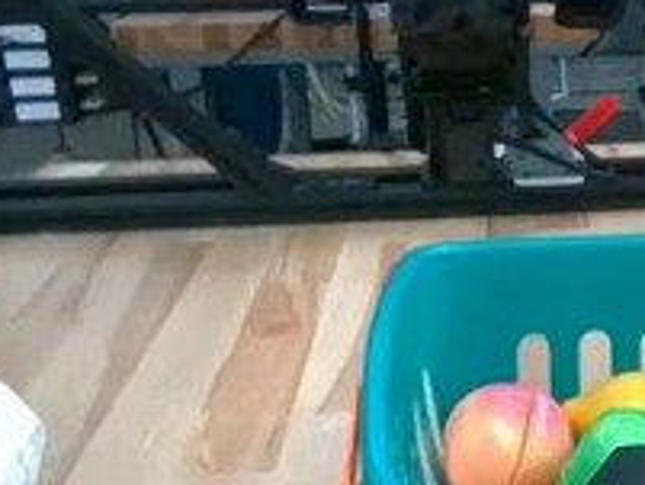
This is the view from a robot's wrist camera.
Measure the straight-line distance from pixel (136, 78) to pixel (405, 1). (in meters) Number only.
0.249
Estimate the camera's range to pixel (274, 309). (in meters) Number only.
0.768
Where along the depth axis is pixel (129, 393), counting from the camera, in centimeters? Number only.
67.0
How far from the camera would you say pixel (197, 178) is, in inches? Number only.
39.1
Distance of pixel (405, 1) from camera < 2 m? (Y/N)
Y
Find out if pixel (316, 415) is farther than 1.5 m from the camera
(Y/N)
N
